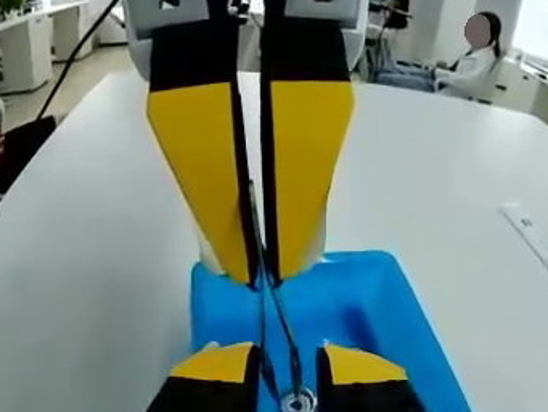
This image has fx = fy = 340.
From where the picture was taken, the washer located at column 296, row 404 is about 6.5 inches away.
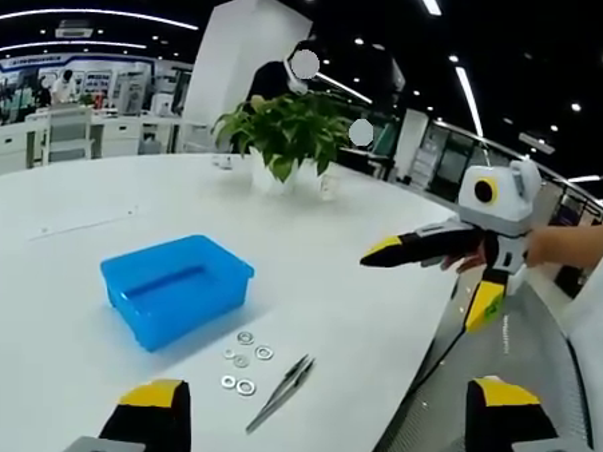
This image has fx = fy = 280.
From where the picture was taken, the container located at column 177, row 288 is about 13.7 inches away.
